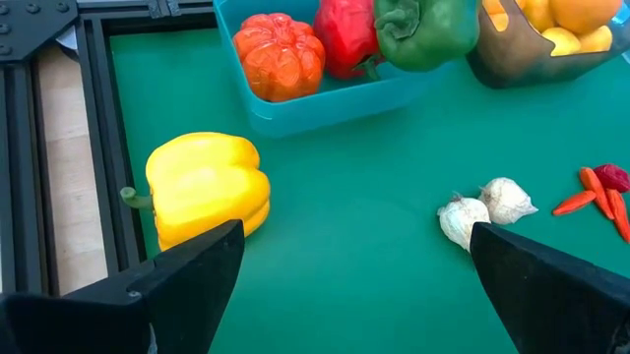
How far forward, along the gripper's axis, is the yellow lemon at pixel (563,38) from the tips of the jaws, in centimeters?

I'd say 29.6 cm.

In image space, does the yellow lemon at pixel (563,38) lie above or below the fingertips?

In the 2D image, the yellow lemon at pixel (563,38) is above the fingertips.

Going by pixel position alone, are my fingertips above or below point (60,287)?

In the picture, the fingertips are above point (60,287).

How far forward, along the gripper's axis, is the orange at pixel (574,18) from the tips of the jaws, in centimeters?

I'd say 30.0 cm.

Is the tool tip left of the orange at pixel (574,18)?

yes

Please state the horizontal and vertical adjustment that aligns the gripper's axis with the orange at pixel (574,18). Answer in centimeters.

Go 27.7 cm to the right and 10.6 cm up.

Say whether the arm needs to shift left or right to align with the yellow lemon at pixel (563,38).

Looks like right.

